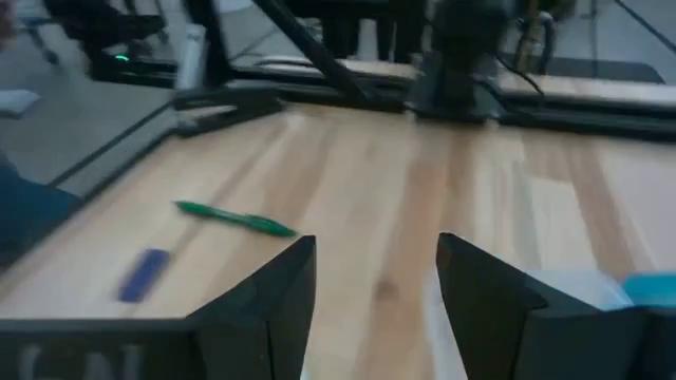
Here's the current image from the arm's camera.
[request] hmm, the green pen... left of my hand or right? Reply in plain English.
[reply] To bring the tool in line with the green pen, nudge it left.
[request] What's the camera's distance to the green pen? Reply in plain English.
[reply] Seen from the camera, the green pen lies at a depth of 34.2cm.
